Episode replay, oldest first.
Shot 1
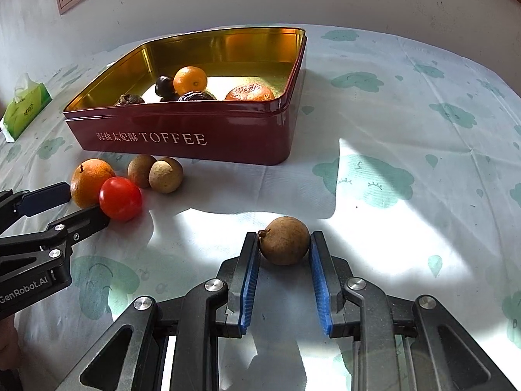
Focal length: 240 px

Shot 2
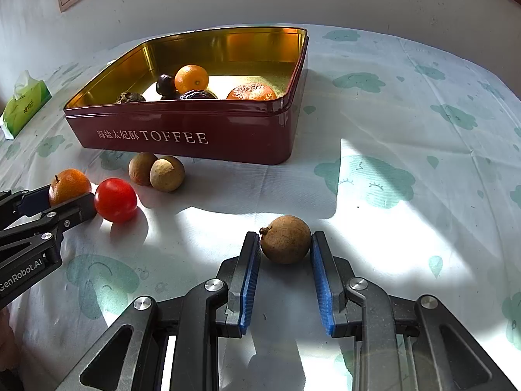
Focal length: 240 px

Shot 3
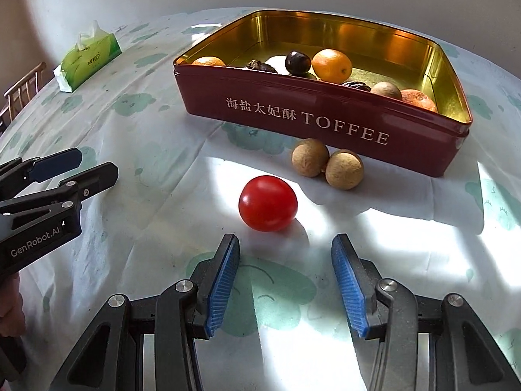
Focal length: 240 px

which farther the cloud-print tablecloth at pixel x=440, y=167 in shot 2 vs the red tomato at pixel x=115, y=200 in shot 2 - The cloud-print tablecloth.
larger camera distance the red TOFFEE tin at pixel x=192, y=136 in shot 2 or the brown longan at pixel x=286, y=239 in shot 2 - The red TOFFEE tin.
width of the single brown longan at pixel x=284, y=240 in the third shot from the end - 2.4 cm.
